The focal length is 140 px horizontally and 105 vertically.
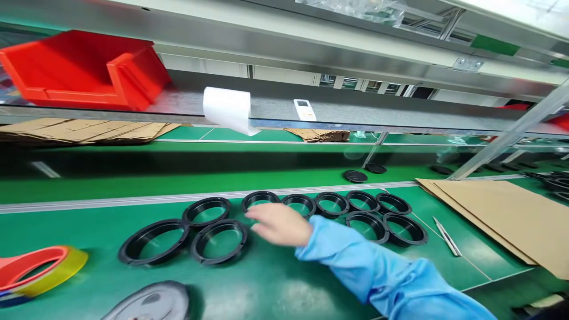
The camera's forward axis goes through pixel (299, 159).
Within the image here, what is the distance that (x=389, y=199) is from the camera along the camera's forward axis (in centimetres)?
57.9

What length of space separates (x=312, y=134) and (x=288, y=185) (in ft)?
2.281

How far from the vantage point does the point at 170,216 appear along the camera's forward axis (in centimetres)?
72.5

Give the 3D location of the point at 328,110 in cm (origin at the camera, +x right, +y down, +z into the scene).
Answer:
(10.3, -23.1, 50.9)

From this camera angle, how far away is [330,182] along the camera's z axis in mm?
1467

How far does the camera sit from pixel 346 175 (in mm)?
725

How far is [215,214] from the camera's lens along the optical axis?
466 millimetres

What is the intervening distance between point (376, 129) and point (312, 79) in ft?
7.130

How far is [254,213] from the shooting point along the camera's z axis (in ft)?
1.027

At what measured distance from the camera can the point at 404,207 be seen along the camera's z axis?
0.542 metres

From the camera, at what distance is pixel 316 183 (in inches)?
56.77

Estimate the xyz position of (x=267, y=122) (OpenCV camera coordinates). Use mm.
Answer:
(-87, -128, 381)

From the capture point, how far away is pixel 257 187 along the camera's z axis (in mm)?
1350

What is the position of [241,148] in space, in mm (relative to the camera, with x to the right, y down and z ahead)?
(-471, -107, 1140)

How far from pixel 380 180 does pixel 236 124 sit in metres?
0.761
